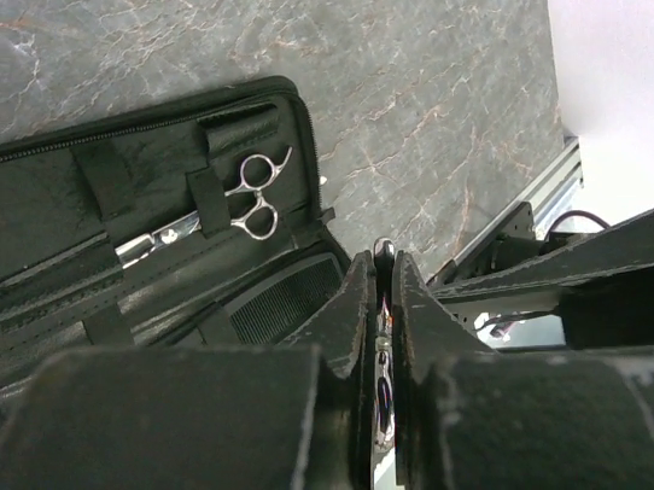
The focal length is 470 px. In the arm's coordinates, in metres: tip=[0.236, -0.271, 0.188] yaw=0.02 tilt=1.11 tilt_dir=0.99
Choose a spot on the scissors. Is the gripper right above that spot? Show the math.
Scissors: at (136, 249)
Going straight down, the gripper lands at: (164, 228)
Offset right in the image ≈ -0.014 m
Offset up in the image ≈ -0.011 m
Image right, in the arm's axes = (cos(yaw), sin(yaw)) = (cos(0.02), sin(0.02)) = (1.000, 0.020)
Image up, in the arm's axes = (-sin(yaw), cos(yaw)) = (-0.020, 1.000)
Move = offset right × image right + offset up × image up = -0.014 × (1.000, 0.020) + (-0.011) × (-0.020, 1.000) = (-0.014, -0.011) m
Target = tip + move = (0.236, -0.271) + (-0.014, -0.011) = (0.222, -0.282) m
Length of the move = √((-0.014)² + (-0.011)²) = 0.018 m
Lined up (within 0.02 m)? 0.018 < 0.02, so yes
